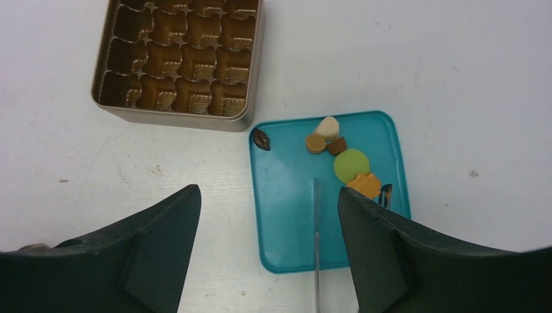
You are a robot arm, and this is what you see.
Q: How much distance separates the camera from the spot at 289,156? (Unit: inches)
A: 14.2 inches
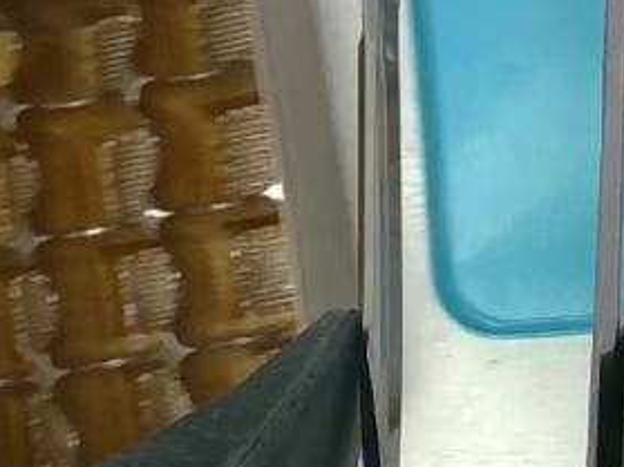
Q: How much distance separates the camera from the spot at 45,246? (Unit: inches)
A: 14.3 inches
